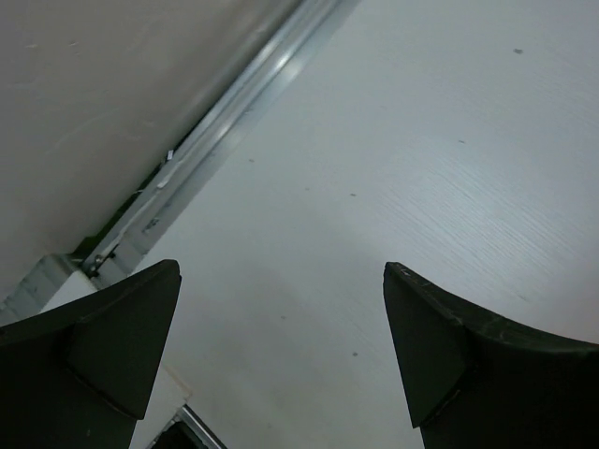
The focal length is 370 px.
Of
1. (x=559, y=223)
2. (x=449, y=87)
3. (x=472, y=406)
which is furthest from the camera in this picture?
(x=449, y=87)

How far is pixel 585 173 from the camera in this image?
318 millimetres

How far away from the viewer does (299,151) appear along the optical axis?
371 millimetres

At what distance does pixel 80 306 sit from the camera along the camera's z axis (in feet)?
0.310

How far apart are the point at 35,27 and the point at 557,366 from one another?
320 millimetres

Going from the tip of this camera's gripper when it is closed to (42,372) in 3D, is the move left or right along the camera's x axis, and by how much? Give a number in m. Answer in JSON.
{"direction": "left", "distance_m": 0.043}

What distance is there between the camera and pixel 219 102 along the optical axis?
41.3 centimetres

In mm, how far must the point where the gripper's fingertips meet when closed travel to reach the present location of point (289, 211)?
221

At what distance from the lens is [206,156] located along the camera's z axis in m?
0.396

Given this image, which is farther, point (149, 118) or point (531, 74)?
point (149, 118)

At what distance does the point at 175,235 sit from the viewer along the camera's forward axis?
39.1 centimetres

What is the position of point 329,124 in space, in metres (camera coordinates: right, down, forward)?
(0.038, -0.103, 0.368)

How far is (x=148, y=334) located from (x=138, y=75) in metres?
0.290

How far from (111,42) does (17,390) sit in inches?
11.88

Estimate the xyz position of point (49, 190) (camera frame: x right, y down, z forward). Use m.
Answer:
(-0.234, -0.036, 0.350)

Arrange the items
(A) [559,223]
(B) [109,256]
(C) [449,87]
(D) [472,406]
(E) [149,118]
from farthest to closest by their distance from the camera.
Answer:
(B) [109,256]
(E) [149,118]
(C) [449,87]
(A) [559,223]
(D) [472,406]

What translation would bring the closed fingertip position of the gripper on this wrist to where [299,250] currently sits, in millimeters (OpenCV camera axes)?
(13, 5, 213)

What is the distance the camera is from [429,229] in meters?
0.340

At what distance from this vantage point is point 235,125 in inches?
15.52

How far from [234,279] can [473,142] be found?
26.4 cm

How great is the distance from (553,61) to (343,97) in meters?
0.191

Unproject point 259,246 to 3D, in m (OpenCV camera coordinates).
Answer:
(-0.033, 0.019, 0.370)

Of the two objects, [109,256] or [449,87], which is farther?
[109,256]

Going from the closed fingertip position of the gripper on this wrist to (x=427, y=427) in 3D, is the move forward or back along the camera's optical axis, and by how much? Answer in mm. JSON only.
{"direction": "back", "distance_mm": 49}

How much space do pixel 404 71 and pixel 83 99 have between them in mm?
294

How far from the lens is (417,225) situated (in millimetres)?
342

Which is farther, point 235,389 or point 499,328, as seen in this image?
point 235,389
